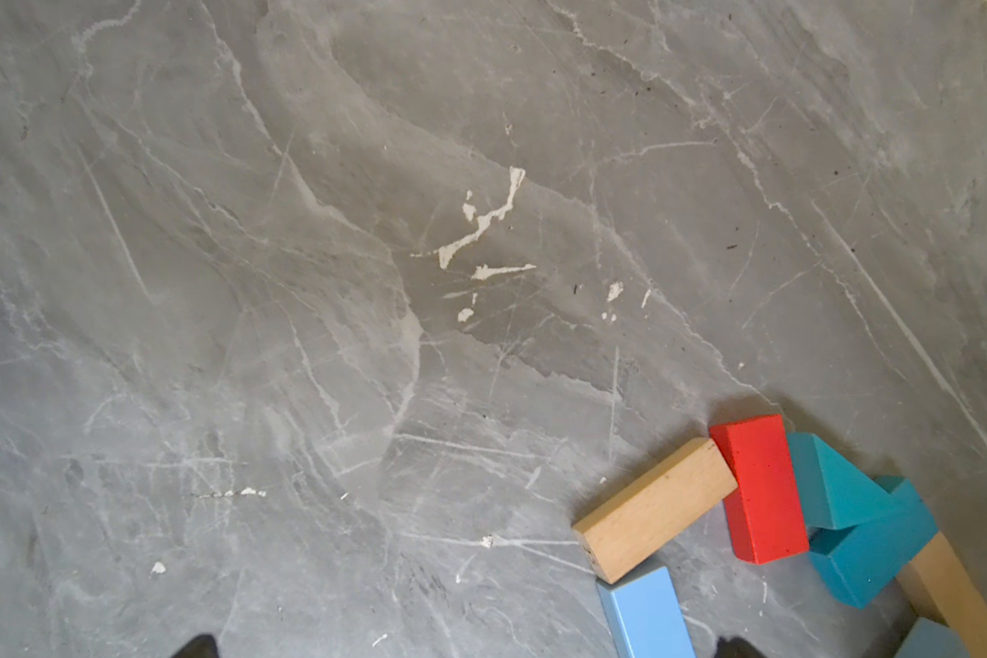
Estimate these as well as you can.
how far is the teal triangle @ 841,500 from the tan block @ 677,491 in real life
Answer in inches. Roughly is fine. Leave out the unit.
3
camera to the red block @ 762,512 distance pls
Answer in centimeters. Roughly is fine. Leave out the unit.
23
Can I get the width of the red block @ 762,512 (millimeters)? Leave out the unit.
33
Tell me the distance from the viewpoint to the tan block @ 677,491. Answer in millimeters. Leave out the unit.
223
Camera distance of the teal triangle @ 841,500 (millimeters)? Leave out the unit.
220
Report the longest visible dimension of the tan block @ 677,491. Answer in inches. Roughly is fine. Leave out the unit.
3
